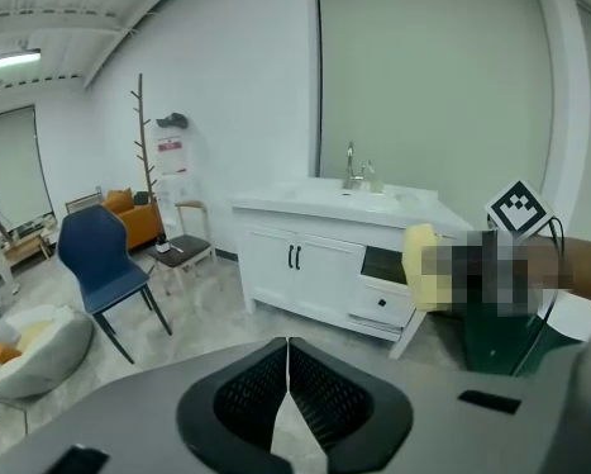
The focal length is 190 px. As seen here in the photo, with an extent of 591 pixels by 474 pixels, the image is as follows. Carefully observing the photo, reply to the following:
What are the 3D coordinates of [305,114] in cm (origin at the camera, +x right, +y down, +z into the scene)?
(6.7, -73.9, 105.0)

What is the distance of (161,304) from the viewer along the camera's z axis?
121.7 centimetres

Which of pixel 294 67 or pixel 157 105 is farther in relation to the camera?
pixel 157 105

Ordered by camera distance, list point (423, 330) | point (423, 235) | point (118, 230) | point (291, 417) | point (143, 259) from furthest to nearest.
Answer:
point (143, 259) → point (423, 330) → point (118, 230) → point (291, 417) → point (423, 235)

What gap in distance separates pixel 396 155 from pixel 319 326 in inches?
45.79

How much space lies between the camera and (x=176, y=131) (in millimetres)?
1328

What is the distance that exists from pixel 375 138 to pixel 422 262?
3.465 ft

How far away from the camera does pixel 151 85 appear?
1.383 metres

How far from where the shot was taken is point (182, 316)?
1.150m

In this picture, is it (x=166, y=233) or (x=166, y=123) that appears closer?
(x=166, y=123)

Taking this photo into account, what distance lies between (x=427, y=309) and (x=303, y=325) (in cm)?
98.8

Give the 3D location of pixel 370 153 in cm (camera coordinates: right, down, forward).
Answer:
(47.3, -52.3, 112.1)

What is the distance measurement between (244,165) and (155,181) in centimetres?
78.9

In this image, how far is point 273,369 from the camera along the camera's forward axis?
0.086 m

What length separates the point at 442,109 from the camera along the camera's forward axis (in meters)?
0.849

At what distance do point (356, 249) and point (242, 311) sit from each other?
90.5cm

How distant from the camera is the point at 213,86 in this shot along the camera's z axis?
117.8 cm

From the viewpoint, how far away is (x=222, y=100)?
1202mm

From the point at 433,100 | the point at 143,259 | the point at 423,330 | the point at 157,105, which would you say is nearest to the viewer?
the point at 433,100

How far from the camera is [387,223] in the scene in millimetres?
655

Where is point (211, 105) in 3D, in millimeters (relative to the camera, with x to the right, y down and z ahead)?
(-635, -1026, 1245)

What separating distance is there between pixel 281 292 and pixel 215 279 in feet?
2.651

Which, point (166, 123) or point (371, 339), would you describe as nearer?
point (371, 339)
